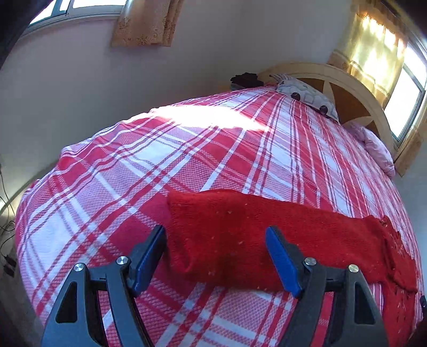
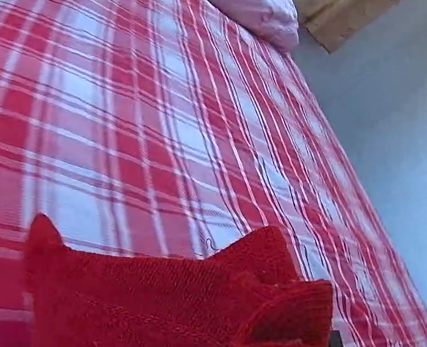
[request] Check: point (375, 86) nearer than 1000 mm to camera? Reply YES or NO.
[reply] NO
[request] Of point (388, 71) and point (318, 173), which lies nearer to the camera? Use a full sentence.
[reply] Of the two, point (388, 71) and point (318, 173), the one nearest the camera is point (318, 173).
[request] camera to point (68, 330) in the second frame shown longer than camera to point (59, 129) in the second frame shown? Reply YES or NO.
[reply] NO
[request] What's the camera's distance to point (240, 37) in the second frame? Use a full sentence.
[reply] Point (240, 37) in the second frame lies at roughly 919 mm from the camera.
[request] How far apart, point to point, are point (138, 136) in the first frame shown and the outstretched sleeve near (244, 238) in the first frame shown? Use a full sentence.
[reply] distance from point (138, 136) in the first frame shown to the outstretched sleeve near (244, 238) in the first frame shown is roughly 199 mm
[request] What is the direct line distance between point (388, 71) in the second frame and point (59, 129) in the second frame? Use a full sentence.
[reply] The straight-line distance between point (388, 71) in the second frame and point (59, 129) in the second frame is 1963 mm.
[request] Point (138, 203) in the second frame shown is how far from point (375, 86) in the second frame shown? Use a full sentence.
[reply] As the crow flies, point (375, 86) in the second frame shown to point (138, 203) in the second frame shown is 1904 mm.
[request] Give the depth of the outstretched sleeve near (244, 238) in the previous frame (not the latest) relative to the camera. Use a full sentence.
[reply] Along the camera's viewing axis, the outstretched sleeve near (244, 238) in the previous frame (not the latest) is 131 mm out.
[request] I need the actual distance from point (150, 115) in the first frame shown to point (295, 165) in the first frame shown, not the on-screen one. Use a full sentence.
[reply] In the real scene, point (150, 115) in the first frame shown and point (295, 165) in the first frame shown are separated by 294 mm, point to point.
